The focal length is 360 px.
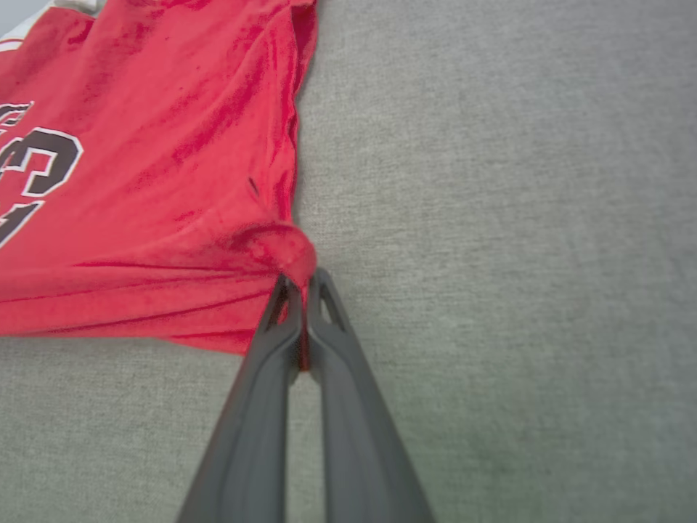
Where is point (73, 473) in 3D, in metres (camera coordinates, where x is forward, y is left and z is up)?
(0.127, 0.111, -0.086)

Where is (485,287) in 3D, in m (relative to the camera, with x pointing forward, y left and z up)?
(0.134, -0.049, -0.009)

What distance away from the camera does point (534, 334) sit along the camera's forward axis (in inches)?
5.02

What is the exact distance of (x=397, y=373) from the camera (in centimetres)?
12.7

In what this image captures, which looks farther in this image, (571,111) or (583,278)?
(571,111)

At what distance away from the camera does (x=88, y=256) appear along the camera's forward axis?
14.7 cm

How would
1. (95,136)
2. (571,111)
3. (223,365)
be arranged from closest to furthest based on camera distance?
1. (223,365)
2. (571,111)
3. (95,136)

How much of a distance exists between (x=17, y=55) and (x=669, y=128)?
1.370ft

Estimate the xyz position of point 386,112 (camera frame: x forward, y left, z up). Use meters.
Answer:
(0.168, -0.018, 0.070)

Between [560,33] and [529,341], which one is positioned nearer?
[529,341]

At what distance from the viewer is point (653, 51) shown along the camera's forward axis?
0.550ft

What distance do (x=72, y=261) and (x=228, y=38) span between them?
6.07 inches

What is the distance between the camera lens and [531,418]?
119 mm

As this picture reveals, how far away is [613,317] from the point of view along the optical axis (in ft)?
0.415

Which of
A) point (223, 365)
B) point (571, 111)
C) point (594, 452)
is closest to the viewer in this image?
point (594, 452)

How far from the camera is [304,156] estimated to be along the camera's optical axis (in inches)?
6.45

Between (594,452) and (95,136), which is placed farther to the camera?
(95,136)

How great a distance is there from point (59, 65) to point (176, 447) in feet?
0.960

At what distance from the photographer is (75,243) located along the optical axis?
0.509 ft

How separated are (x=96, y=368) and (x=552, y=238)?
191mm

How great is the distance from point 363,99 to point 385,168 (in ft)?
0.143

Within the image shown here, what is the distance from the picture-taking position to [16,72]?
23.8 cm

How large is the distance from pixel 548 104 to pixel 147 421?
21.3 centimetres
